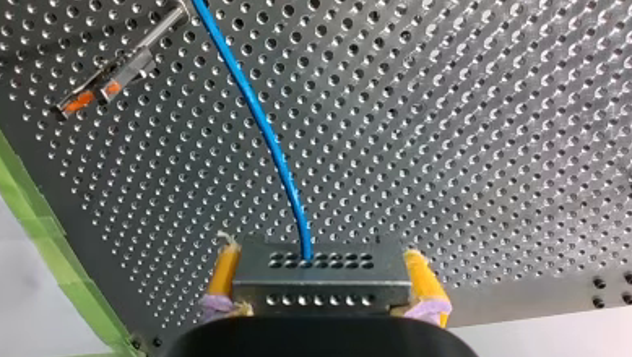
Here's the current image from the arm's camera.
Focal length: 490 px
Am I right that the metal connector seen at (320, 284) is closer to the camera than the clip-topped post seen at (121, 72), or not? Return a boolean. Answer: true
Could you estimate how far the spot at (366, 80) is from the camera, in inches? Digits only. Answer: 15.5
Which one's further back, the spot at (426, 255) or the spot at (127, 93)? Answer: spot at (426, 255)
